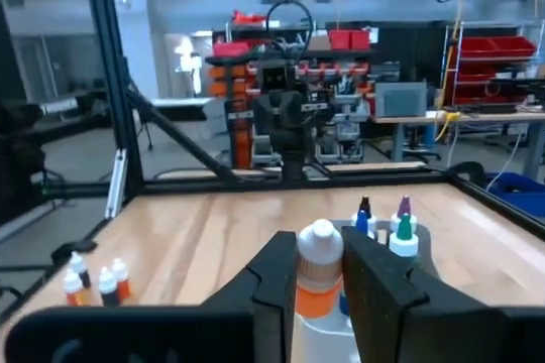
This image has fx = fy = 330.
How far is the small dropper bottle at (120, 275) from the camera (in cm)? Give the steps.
Real span ~ 5.0 cm
Endpoints: (116, 258), (127, 297)
Span in pixels = sqrt((127 - 116)**2 + (297 - 258)**2) = 41 px
Depth = focal length * real span / span in pixels = 330 * 5.0 / 41 = 40.2 cm
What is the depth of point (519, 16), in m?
4.49
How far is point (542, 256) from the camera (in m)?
0.47
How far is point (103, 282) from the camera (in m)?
0.37
